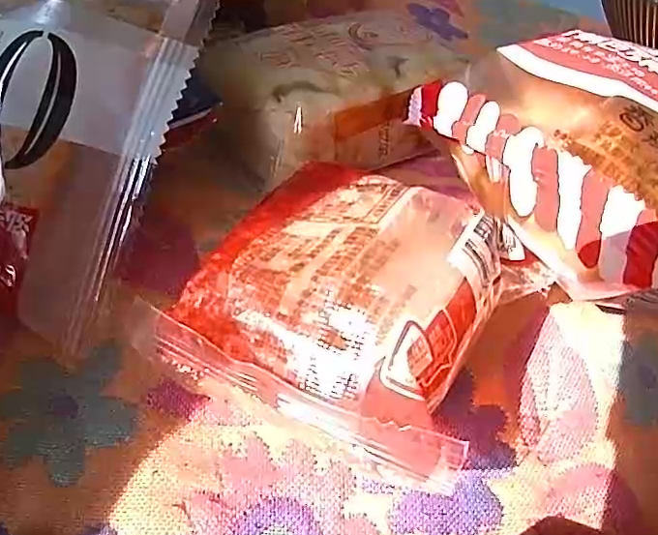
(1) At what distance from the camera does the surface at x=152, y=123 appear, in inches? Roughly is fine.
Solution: 5 in
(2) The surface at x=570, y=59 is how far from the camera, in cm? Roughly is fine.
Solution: 13 cm
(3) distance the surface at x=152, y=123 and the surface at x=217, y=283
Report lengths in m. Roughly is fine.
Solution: 0.05 m
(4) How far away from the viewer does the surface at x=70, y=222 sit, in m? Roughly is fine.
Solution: 0.13 m
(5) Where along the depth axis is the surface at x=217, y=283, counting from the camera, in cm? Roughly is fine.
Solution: 11 cm
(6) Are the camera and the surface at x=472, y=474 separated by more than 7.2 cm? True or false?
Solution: true
